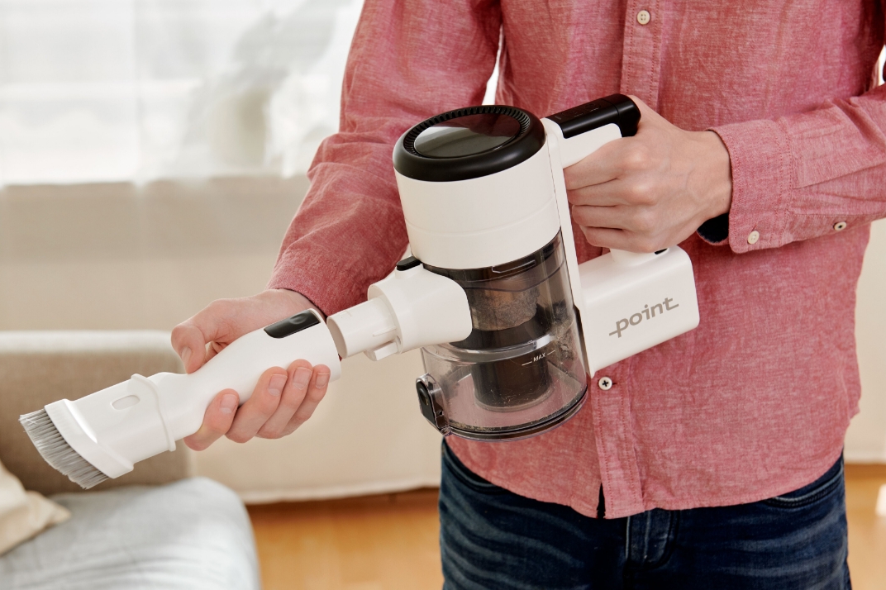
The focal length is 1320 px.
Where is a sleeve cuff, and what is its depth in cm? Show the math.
Location: (757, 183)
Edges: (756, 249), (758, 120)
Size in pixels = sqrt((758 - 756)^2 + (249 - 120)^2) = 129 px
Real size ≈ 11.0 cm
Depth = focal length * real size / size in pixels = 1320 * 11.0 / 129 = 112.6 cm
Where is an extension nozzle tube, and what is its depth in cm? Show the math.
Location: (183, 396)
Edges: (70, 445), (328, 332)
Size in pixels = sqrt((328 - 70)^2 + (445 - 332)^2) = 282 px
Real size ≈ 21.5 cm
Depth = focal length * real size / size in pixels = 1320 * 21.5 / 282 = 100.6 cm
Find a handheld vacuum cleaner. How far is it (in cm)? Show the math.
Location: (435, 302)
Edges: (44, 456), (678, 248)
Size in pixels = sqrt((678 - 44)^2 + (456 - 248)^2) = 667 px
Real size ≈ 52.9 cm
Depth = focal length * real size / size in pixels = 1320 * 52.9 / 667 = 104.7 cm
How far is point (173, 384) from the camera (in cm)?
101.7
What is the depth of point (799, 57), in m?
1.14
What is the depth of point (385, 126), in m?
1.26
